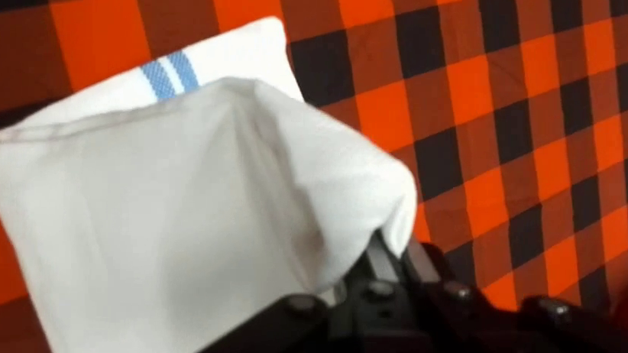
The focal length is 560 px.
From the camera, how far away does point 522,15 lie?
42.9 centimetres

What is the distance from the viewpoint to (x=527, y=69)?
17.12 inches

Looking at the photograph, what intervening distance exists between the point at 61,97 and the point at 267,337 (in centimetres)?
18.8

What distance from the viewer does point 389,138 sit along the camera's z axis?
0.360m

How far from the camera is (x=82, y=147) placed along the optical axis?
237 millimetres

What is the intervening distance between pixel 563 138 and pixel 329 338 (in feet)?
1.309

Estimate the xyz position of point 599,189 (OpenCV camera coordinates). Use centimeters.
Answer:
(24.1, 1.1, 49.2)

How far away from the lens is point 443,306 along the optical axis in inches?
4.92

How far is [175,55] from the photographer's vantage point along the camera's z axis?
27.5 cm

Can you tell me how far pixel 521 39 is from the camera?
429 mm

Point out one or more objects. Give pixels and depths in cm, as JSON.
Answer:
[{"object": "towel", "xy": [118, 225], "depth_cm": 24.0}]

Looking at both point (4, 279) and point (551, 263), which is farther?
point (551, 263)

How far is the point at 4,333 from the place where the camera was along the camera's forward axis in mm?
238

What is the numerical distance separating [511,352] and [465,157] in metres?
0.309

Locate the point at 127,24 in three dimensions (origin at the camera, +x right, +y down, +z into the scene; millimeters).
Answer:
(-89, -72, 266)

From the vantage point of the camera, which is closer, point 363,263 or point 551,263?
point 363,263

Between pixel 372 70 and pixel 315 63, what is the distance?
4.2cm

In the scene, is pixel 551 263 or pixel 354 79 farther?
pixel 551 263
